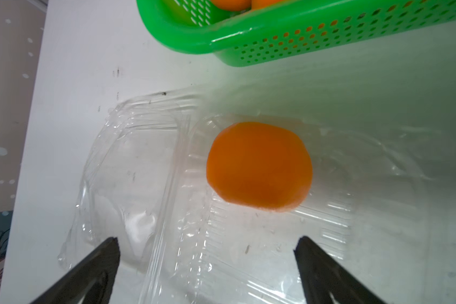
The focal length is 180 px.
Do we move right or left to line up with the green basket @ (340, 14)?
=> Right
Up or down, in the image from the gripper's camera, to point the fingers at the orange @ (260, 169)?
=> Up
How much does the wrist need to advance for the fingertips to be even with the green basket?
=> Roughly 4.4 centimetres
